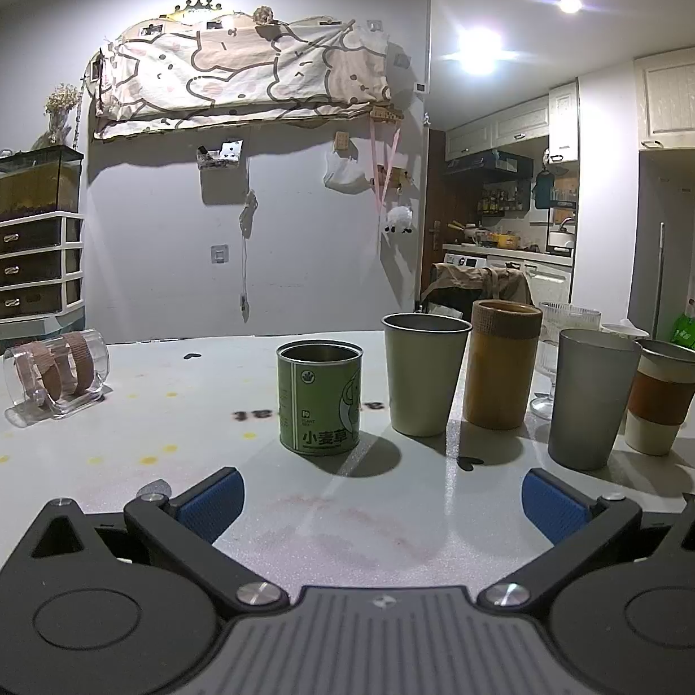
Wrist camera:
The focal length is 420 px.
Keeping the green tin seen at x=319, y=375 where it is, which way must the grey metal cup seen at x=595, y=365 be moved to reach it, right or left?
left

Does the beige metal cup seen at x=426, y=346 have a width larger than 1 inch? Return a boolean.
True

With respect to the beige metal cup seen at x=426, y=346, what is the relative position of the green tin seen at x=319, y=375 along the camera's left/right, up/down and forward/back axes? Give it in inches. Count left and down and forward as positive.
[3.5, 1.0, -1.1]

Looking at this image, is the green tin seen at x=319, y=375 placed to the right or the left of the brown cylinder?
left

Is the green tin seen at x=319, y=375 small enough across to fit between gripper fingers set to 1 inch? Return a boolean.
False

